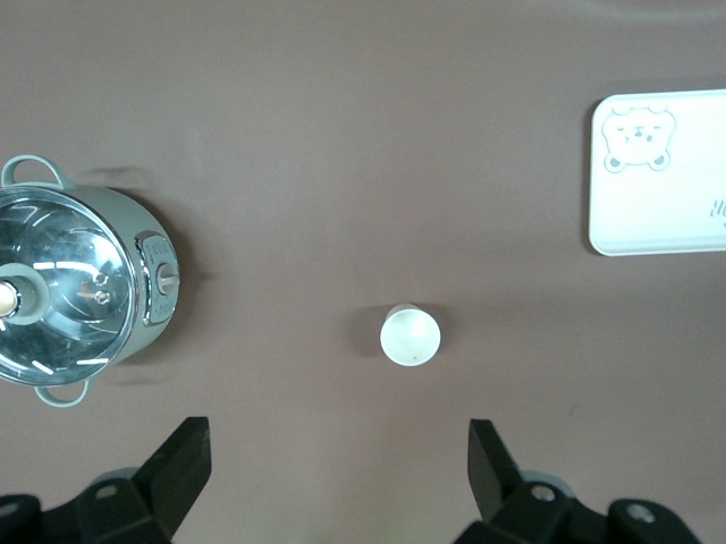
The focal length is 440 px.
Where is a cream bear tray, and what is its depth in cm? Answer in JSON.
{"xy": [659, 144], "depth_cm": 61.2}
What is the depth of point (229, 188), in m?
0.63
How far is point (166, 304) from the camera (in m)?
0.58
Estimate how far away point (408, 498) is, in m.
0.70
